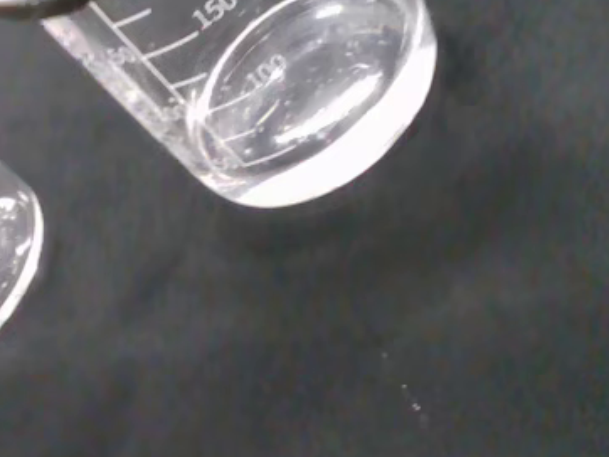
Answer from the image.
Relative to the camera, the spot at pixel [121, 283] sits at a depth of 23 cm.
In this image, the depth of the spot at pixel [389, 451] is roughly 17 cm.
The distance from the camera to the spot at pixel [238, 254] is 22 cm.
